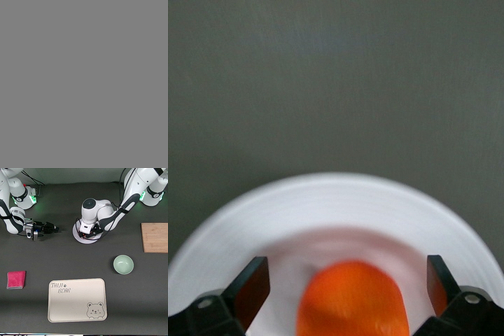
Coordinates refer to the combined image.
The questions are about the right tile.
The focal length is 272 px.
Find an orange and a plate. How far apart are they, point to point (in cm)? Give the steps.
Orange: at (353, 297), depth ~ 14.7 cm
Plate: at (336, 203), depth ~ 16.4 cm
Difference across the image ~ 5.1 cm
Depth difference = 16.4 - 14.7 = 1.7 cm
Straight-line distance = sqrt(difference across the image**2 + depth difference**2) = sqrt(5.1**2 + 1.7**2) = 5.4 cm
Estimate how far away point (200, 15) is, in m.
0.17
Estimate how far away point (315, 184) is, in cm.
16.1
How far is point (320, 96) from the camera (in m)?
0.18
